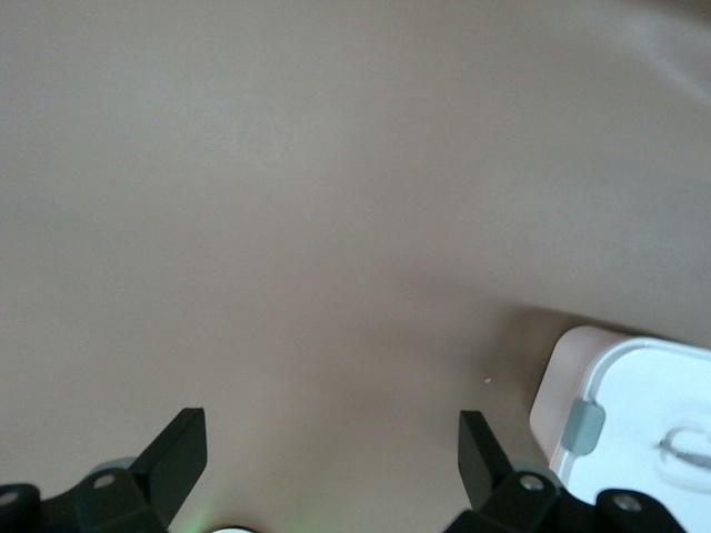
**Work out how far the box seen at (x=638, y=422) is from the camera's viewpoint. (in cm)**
In this image, the depth of the box seen at (x=638, y=422) is roughly 50 cm.

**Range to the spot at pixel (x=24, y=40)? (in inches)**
The estimated depth of the spot at pixel (x=24, y=40) from the camera is 22 in.

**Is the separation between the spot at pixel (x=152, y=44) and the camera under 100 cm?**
yep

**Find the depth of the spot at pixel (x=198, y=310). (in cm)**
The spot at pixel (x=198, y=310) appears at a camera distance of 62 cm.

